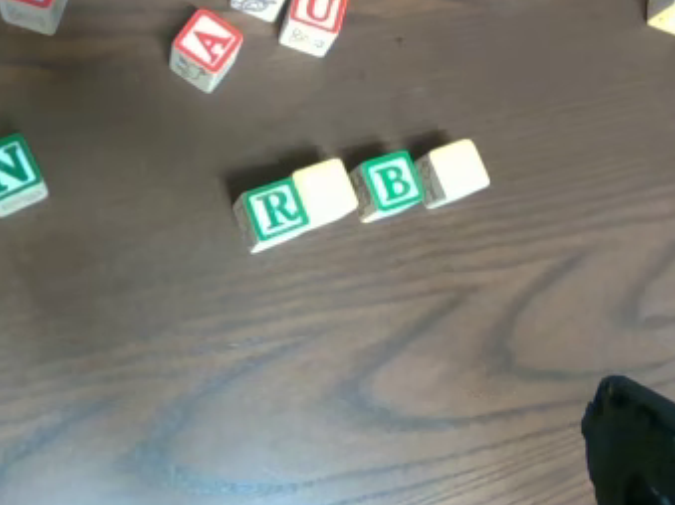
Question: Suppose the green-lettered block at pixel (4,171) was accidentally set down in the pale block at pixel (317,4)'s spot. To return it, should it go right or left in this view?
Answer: left

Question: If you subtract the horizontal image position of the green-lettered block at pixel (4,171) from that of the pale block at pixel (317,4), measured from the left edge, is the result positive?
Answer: yes

